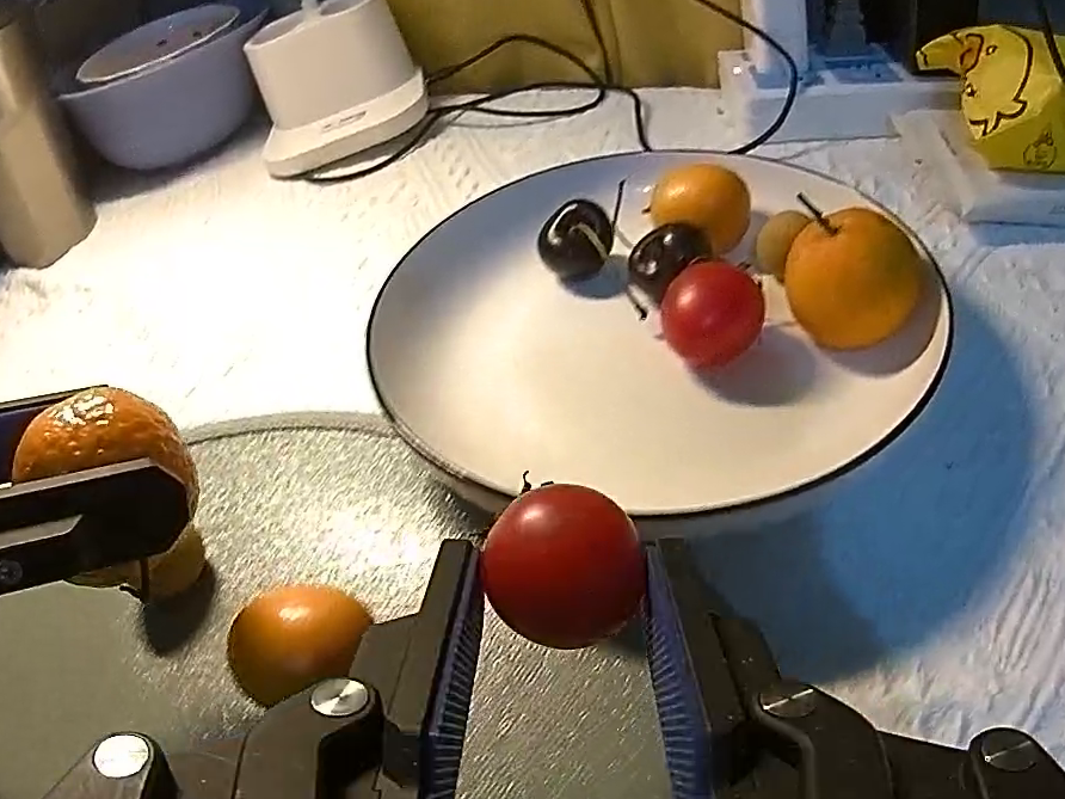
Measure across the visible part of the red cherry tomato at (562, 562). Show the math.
Real span: about 2.7 cm
Edge pixels: (562, 484), (562, 650)
Apparent span = 650 - 484 = 166 px
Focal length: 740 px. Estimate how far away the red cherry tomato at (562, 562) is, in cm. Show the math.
Depth = focal length * real span / apparent span = 740 * 2.7 / 166 = 12.0 cm
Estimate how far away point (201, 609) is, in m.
0.186
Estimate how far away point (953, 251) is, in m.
0.252
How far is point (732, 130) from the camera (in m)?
0.351
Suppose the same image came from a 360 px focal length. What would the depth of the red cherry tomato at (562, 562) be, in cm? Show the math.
Depth = focal length * real span / apparent span = 360 * 2.7 / 166 = 5.9 cm
